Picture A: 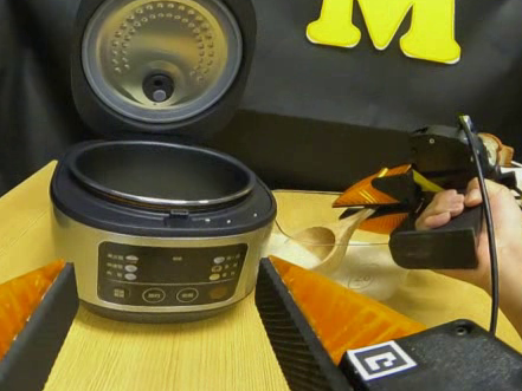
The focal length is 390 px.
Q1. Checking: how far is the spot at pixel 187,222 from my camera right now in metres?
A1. The spot at pixel 187,222 has a depth from the camera of 0.268 m.

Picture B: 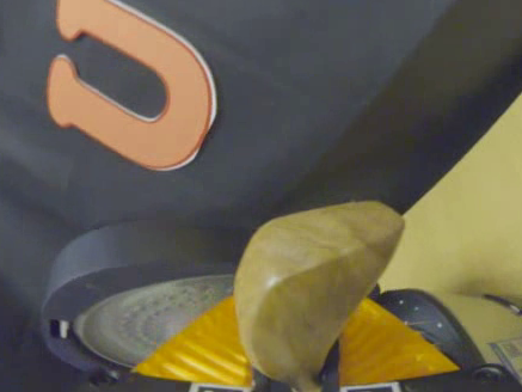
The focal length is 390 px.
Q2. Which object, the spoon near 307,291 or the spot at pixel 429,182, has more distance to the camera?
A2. Measured from the camera, the farther of the spoon near 307,291 and the spot at pixel 429,182 is the spot at pixel 429,182.

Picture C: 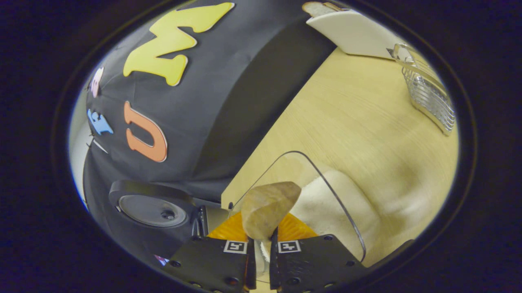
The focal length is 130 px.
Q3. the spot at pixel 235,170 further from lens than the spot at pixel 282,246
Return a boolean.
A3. true

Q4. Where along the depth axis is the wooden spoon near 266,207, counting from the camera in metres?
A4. Seen from the camera, the wooden spoon near 266,207 lies at a depth of 0.087 m.

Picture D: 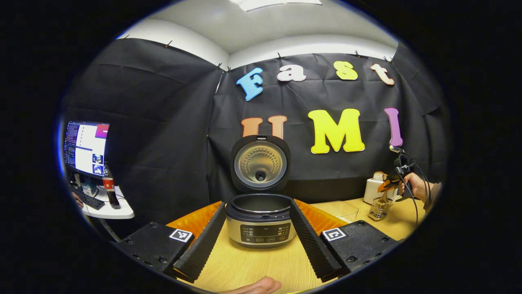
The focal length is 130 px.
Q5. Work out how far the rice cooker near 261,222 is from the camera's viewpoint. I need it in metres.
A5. The distance between the lens and the rice cooker near 261,222 is 0.231 m.

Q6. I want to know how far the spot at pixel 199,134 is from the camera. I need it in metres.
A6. The distance between the lens and the spot at pixel 199,134 is 0.848 m.

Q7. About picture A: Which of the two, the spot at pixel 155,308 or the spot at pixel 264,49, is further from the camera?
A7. Comparing the spot at pixel 155,308 with the spot at pixel 264,49, the object at greater depth is the spot at pixel 264,49.

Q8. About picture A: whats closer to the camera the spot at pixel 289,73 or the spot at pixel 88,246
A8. Of the spot at pixel 289,73 and the spot at pixel 88,246, the one in front from the camera's view is the spot at pixel 88,246.

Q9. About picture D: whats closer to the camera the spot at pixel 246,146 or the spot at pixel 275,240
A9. Weighing the spot at pixel 246,146 against the spot at pixel 275,240 for camera distance, the nearer is the spot at pixel 275,240.

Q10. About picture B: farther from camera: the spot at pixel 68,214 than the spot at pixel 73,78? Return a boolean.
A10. true

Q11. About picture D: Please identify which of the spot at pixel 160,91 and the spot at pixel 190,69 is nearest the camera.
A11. Of the two, the spot at pixel 160,91 and the spot at pixel 190,69, the one nearest the camera is the spot at pixel 160,91.

